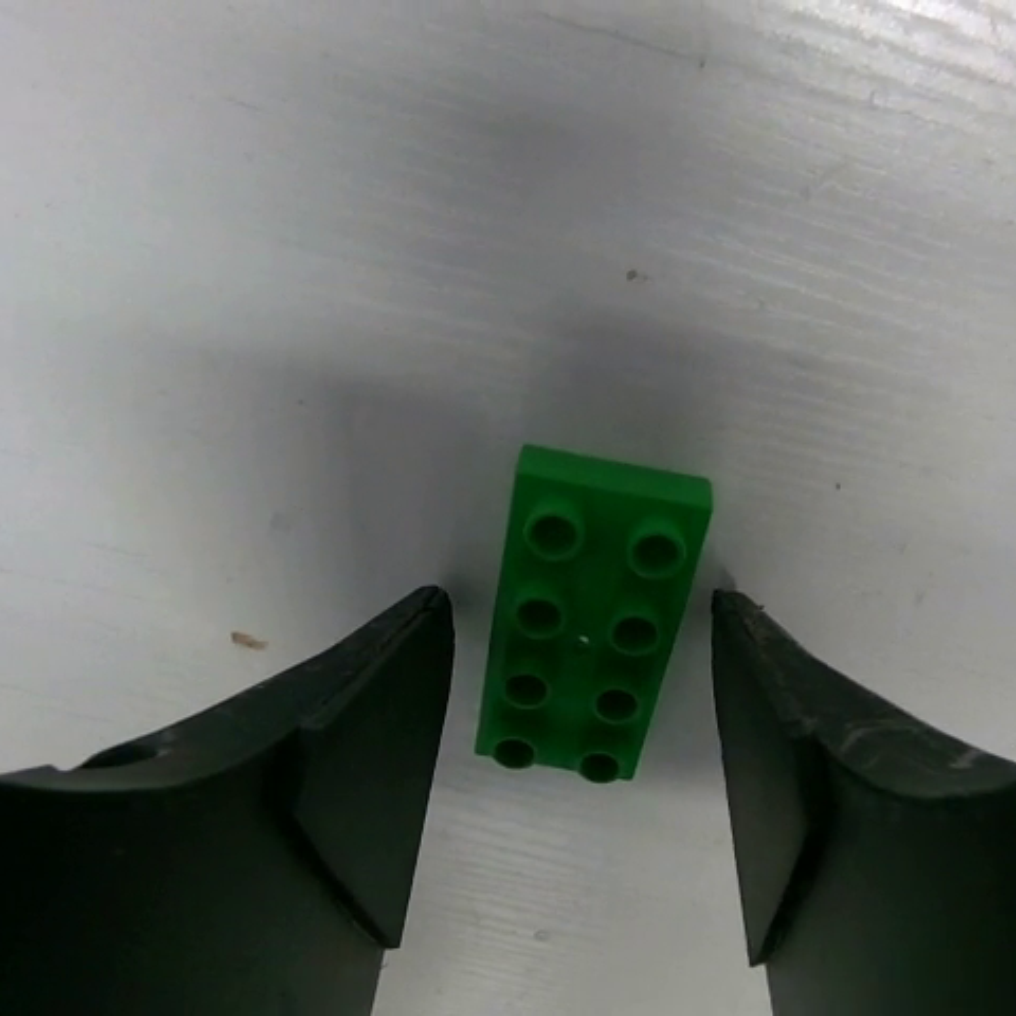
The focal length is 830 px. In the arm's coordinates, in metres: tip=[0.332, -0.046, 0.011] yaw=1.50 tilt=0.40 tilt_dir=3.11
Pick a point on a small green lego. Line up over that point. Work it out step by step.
Small green lego: at (604, 534)
Spot straight below the gripper: (578, 609)
Error right in the picture: about 0.004 m
Error up in the picture: about 0.021 m
Picture right, in the arm's axes = (cos(yaw), sin(yaw)) = (cos(1.50), sin(1.50)) = (0.071, 0.997)
Picture up, in the arm's axes = (-sin(yaw), cos(yaw)) = (-0.997, 0.071)
Move = error right * picture right + error up * picture up = 0.004 * (0.071, 0.997) + 0.021 * (-0.997, 0.071) = (-0.021, 0.005) m
Target = tip + move = (0.332, -0.046) + (-0.021, 0.005) = (0.311, -0.041) m
Length of the move = sqrt((-0.021)^2 + 0.005^2) = 0.022 m
Lined up before the move (within 0.02 m)? 0.022 >= 0.02, so no
